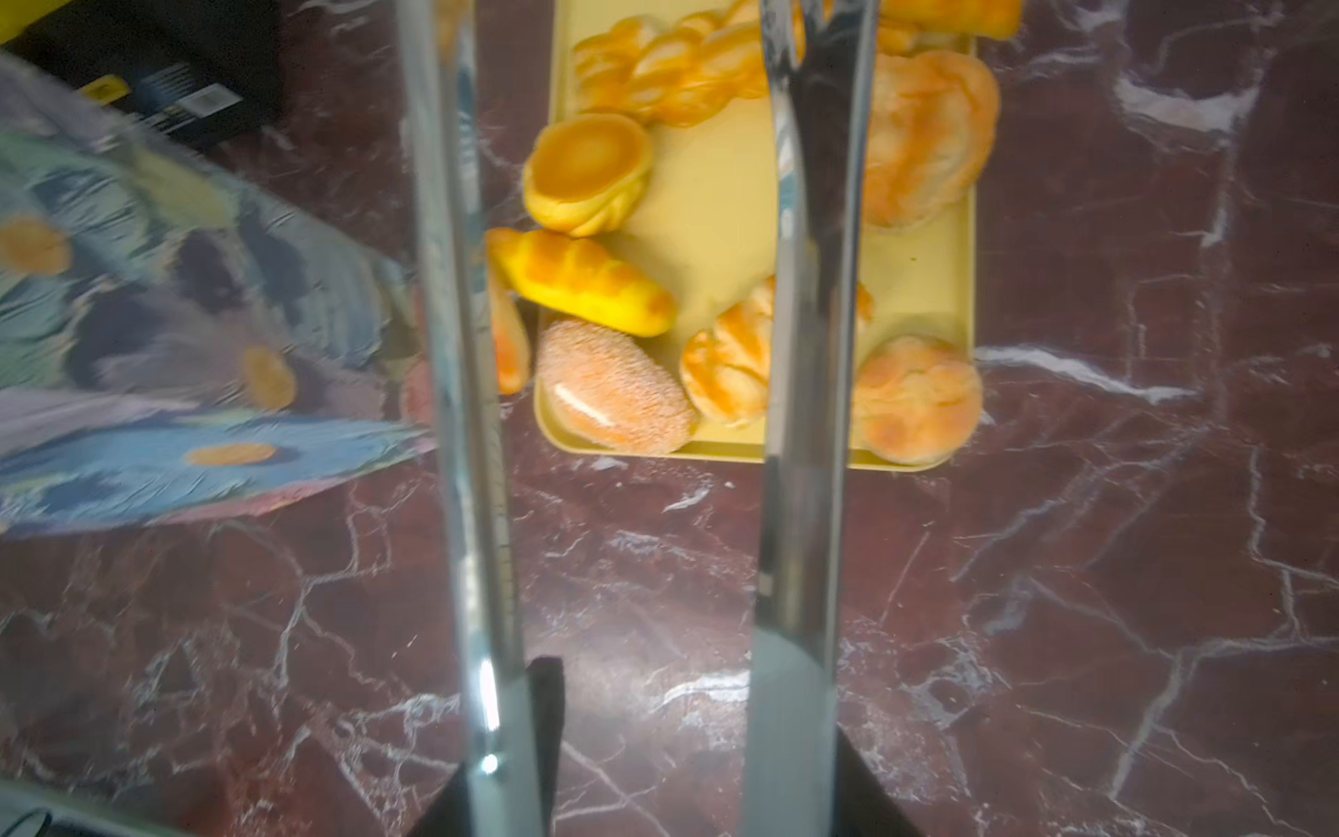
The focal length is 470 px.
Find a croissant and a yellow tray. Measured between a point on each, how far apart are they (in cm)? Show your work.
Croissant: at (560, 271), depth ≈ 27.7 cm
Yellow tray: at (699, 234), depth ≈ 31.9 cm
Difference in the image plane ≈ 9.3 cm
Depth difference = 31.9 - 27.7 = 4.2 cm
Total distance = √(difference in the image plane² + depth difference²) = √(9.3² + 4.2²) = 10.2 cm
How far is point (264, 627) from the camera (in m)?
0.384
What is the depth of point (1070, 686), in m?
0.260
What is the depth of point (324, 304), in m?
0.245
